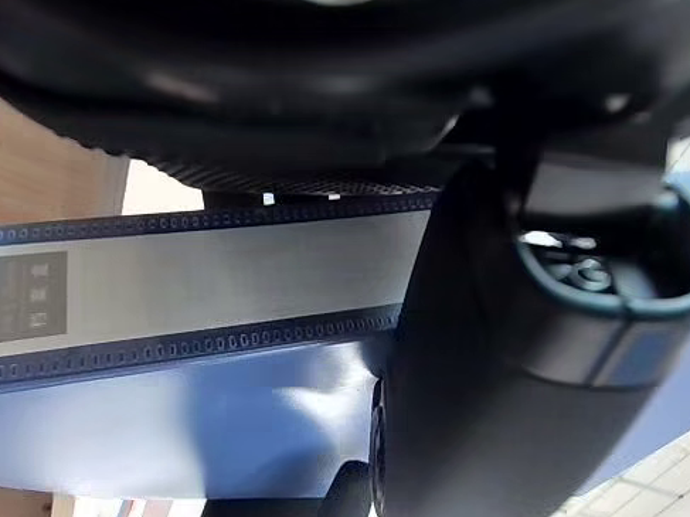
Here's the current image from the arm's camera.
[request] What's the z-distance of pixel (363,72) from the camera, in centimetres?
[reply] 5.1 centimetres
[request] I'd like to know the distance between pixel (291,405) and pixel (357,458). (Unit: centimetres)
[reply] 5.5 centimetres
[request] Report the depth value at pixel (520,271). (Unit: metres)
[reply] 0.046 metres
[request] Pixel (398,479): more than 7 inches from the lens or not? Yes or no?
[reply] no
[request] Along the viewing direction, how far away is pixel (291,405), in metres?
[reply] 0.102 metres
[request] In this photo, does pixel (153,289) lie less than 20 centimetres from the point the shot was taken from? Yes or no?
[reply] yes
